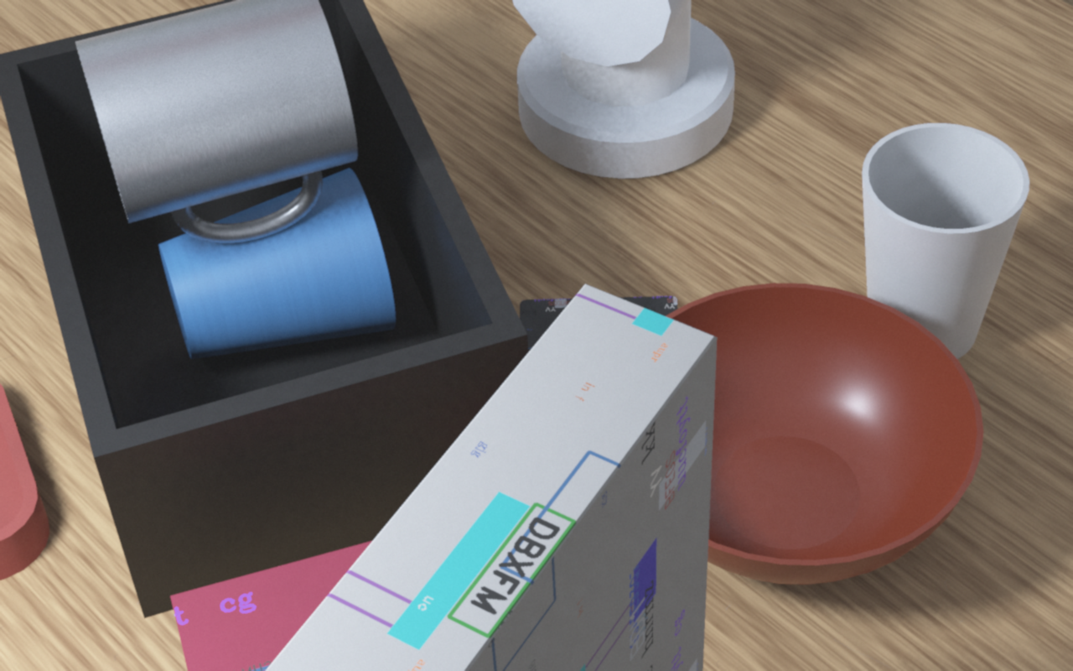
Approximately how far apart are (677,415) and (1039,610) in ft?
1.133

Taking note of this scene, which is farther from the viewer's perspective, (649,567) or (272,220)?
(272,220)

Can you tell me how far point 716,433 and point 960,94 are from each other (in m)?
0.316

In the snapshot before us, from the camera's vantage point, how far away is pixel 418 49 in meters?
1.228

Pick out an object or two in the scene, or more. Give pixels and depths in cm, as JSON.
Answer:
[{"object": "mug", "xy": [221, 111], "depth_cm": 89.9}]

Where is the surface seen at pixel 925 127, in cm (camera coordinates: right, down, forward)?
(19.9, -10.6, 99.5)

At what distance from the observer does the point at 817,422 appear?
3.263 feet

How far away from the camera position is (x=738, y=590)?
0.933 meters

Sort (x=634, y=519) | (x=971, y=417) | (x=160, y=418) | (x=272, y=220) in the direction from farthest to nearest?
(x=272, y=220) > (x=971, y=417) > (x=160, y=418) > (x=634, y=519)

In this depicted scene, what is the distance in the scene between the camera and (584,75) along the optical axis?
112.2 centimetres

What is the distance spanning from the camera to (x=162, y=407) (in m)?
1.023

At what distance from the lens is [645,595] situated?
0.692 meters

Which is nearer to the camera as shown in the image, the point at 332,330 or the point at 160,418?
the point at 160,418

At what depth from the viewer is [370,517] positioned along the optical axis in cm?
94.0

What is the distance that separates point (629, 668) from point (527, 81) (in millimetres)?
517

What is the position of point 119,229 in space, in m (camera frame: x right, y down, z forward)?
(-0.239, -0.061, 1.119)

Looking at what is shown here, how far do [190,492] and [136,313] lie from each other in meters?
0.215

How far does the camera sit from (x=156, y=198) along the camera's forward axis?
91.4 cm
